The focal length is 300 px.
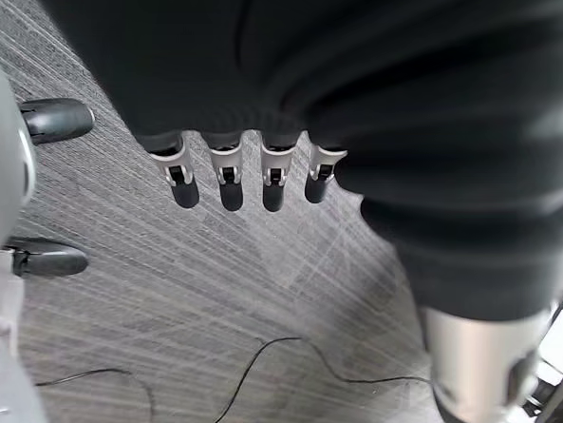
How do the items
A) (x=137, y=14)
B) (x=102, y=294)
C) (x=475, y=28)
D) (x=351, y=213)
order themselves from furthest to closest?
(x=351, y=213), (x=102, y=294), (x=137, y=14), (x=475, y=28)

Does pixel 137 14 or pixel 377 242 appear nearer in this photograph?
pixel 137 14

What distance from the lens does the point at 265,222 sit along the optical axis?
2.848ft

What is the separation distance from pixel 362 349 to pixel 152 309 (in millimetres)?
998

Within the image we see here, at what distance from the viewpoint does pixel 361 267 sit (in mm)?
1176

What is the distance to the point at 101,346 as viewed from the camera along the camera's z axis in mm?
722

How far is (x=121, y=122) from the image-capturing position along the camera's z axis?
60.9 cm

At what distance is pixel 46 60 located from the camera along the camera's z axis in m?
0.53

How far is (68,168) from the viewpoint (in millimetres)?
587

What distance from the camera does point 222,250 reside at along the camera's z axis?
81.6 cm

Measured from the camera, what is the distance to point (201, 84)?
8.4 centimetres

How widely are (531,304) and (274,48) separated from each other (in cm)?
8.3

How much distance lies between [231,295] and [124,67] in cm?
85.1

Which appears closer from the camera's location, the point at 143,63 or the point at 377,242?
the point at 143,63

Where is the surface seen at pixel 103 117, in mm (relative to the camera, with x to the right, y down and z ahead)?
(-346, -183, 590)

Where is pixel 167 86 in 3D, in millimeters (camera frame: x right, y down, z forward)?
(-32, -35, 86)

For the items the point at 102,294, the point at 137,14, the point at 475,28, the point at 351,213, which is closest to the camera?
the point at 475,28

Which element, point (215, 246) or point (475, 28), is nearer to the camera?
point (475, 28)

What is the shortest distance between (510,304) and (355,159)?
0.05m

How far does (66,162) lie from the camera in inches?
22.92

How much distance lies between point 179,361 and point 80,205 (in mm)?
522

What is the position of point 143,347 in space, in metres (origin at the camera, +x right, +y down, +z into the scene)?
(-0.369, 0.365, 0.779)
